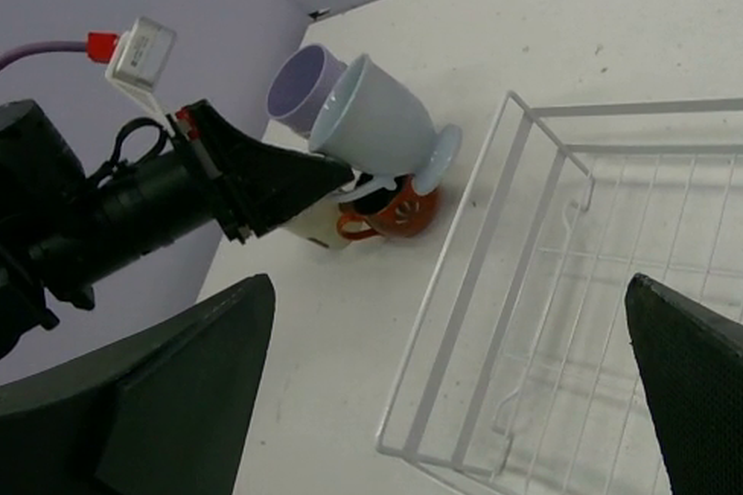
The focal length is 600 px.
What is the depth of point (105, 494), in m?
0.076
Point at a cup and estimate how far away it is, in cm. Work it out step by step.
Pixel: (308, 76)
Edge pixels: (282, 122), (323, 47)
Apparent size = √((323 − 282)² + (122 − 47)²) = 85 px
Physical size ≈ 8.4 cm
Distance = focal length × physical size / apparent size = 600 × 8.4 / 85 = 59.3 cm
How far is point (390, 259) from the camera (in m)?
0.623
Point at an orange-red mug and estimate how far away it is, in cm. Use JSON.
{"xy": [393, 213], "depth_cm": 57.4}
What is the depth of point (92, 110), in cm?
77.7
